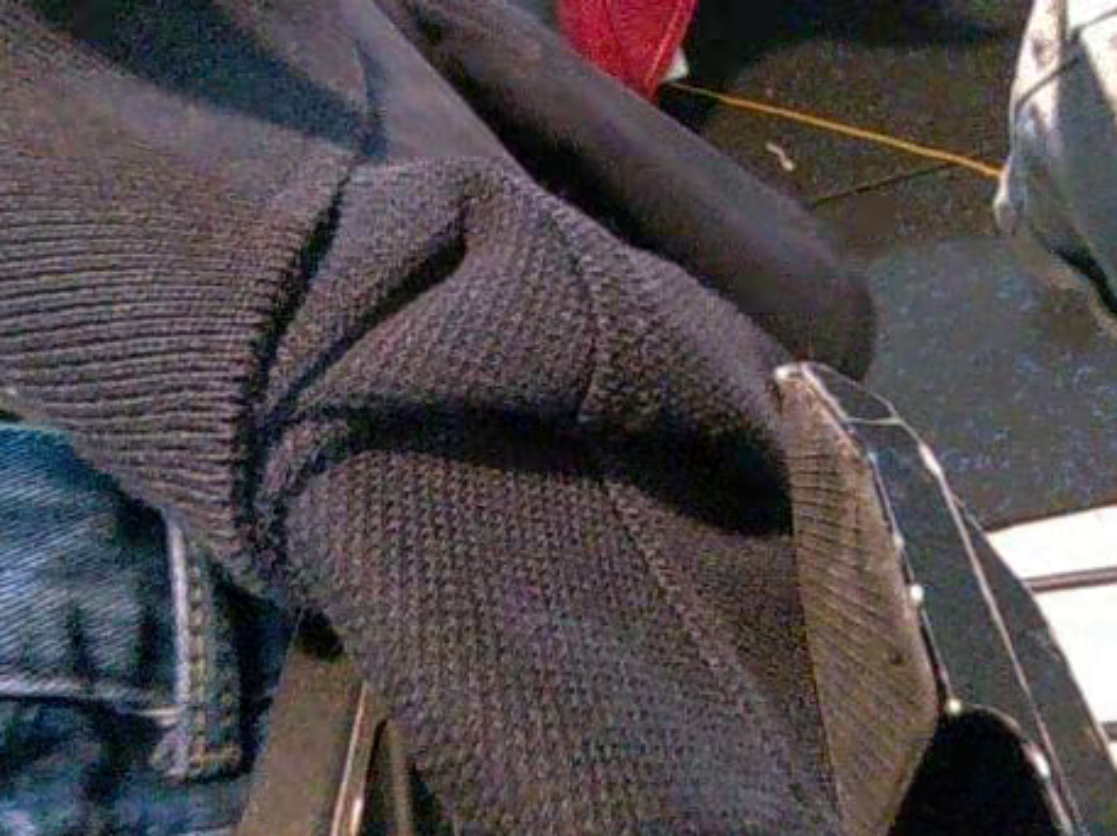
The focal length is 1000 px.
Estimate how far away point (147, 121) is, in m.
0.089
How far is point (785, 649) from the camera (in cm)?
9.0
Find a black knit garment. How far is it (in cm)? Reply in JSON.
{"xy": [465, 426], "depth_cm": 8.0}
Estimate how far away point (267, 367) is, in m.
0.076
